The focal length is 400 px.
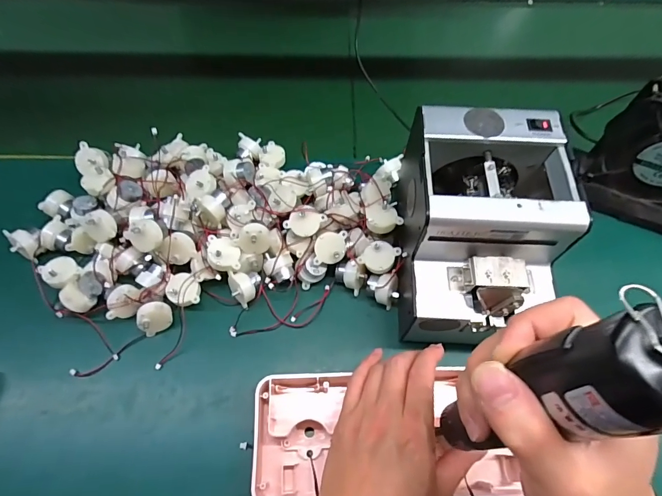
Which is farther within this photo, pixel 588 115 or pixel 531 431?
pixel 588 115

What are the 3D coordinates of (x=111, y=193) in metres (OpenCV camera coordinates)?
(-0.234, -0.058, 0.424)

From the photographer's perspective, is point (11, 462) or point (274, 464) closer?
point (274, 464)

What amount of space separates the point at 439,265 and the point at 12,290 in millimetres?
466

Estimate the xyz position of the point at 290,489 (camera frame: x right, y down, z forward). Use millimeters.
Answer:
(-35, 206, 338)

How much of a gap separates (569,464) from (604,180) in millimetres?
418

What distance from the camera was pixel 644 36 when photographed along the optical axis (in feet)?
2.569

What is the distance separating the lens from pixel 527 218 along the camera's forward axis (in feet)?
0.998

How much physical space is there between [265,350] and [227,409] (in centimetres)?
6.4

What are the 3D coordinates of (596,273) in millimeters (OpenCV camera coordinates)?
(414, 39, 618)

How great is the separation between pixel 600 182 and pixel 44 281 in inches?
24.39

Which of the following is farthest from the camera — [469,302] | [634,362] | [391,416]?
[469,302]

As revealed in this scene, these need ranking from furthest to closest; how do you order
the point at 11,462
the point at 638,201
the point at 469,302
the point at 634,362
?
1. the point at 638,201
2. the point at 11,462
3. the point at 469,302
4. the point at 634,362

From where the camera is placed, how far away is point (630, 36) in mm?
780

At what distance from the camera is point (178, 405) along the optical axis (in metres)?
0.370

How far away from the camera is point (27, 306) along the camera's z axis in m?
0.424

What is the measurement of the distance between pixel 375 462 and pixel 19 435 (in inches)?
13.51

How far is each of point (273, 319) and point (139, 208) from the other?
187 mm

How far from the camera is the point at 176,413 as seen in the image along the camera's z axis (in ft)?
1.204

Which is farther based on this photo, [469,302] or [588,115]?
[588,115]

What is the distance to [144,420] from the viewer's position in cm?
36.5

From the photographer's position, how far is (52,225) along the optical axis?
0.426 meters

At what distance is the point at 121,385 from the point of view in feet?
1.251
